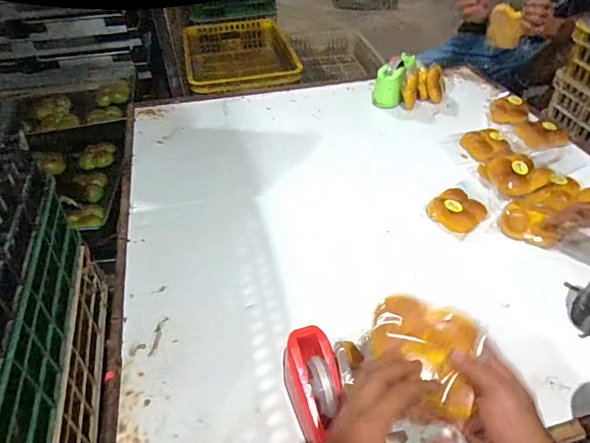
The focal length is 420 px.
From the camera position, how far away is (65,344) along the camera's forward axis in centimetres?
59.2

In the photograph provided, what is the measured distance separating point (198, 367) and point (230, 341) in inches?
2.77

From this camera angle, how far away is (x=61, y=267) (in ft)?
2.10

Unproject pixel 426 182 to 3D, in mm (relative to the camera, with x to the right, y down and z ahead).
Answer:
(342, -102, 1091)

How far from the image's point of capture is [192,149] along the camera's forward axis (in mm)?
1229

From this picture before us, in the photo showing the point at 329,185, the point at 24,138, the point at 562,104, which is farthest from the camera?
the point at 24,138

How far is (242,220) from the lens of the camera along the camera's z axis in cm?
98.7

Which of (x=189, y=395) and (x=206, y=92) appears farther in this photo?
(x=206, y=92)

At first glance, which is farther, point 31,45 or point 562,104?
point 31,45

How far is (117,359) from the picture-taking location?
0.73 m

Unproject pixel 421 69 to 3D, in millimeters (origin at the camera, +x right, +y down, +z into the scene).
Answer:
(408, -489, 1347)

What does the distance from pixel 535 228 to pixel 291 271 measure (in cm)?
52.6

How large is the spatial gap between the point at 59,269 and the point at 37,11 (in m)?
1.32

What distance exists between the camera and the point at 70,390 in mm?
580

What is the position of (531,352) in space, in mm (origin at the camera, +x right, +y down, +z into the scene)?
(432, 240, 765)

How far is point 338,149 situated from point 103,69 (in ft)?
3.54

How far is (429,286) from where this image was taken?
33.13 inches

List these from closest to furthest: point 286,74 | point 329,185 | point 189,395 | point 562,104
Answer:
1. point 189,395
2. point 329,185
3. point 562,104
4. point 286,74

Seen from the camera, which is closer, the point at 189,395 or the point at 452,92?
the point at 189,395

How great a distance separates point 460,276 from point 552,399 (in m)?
0.26

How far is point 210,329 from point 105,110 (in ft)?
3.77

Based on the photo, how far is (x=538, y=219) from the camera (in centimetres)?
89.2

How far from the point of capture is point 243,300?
824mm
